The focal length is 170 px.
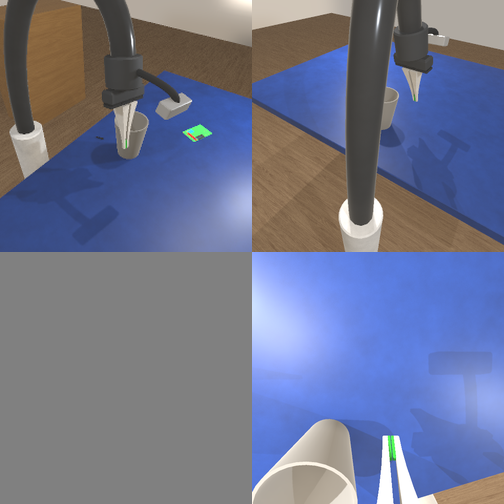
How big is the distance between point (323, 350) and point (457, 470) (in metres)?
0.297

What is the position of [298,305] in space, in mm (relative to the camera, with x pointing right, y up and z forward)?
(-103, 94, 215)

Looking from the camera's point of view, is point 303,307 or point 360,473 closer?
point 303,307

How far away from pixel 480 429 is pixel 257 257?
40.0cm

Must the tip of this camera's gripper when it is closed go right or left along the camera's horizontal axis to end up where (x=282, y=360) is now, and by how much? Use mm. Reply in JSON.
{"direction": "left", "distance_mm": 141}

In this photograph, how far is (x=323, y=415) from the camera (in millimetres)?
244

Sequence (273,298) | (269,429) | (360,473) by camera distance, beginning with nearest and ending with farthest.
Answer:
(273,298) → (269,429) → (360,473)

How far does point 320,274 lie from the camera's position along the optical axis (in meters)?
0.211

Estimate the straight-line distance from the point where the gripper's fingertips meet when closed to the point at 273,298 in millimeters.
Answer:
220

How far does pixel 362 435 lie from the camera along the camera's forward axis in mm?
257

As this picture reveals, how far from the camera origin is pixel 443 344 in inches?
9.66

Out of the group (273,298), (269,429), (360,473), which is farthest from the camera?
(360,473)

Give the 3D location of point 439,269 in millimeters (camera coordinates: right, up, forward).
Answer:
(84, 148, 226)

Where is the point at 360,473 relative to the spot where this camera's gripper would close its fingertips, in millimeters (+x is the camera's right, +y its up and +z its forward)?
(-39, -102, 119)

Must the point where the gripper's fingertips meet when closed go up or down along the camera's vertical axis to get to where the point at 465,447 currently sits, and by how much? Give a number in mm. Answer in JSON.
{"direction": "down", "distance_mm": 66}

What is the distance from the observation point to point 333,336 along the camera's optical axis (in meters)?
0.226

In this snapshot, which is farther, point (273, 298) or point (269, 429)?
point (269, 429)

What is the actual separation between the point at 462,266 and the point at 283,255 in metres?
0.234

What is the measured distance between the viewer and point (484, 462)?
29.1 centimetres

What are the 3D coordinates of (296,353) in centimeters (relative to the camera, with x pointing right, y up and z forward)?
(-11.0, 3.3, 22.5)

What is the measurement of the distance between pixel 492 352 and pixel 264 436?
363mm

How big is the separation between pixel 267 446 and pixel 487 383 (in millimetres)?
349

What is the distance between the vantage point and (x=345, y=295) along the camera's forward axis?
0.719ft

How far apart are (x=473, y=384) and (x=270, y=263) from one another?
32.5 cm

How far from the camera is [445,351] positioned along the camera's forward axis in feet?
0.812

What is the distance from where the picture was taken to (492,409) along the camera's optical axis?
0.897 ft
